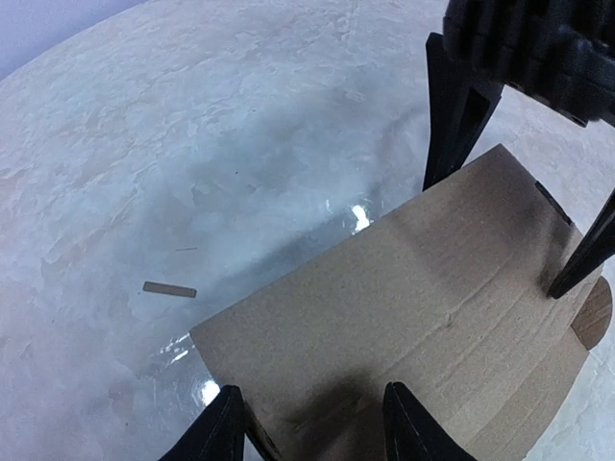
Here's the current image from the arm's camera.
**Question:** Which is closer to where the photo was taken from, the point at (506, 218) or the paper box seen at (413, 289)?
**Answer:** The paper box seen at (413, 289) sits closer.

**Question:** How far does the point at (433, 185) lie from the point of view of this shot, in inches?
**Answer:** Roughly 5.8 inches.

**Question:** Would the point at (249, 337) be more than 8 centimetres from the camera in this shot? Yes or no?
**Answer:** yes

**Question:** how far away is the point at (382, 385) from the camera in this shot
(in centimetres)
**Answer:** About 10.2 centimetres from the camera.

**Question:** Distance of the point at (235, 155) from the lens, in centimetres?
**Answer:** I'd estimate 21.5 centimetres.

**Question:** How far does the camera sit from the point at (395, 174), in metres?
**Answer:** The depth is 0.216 metres.

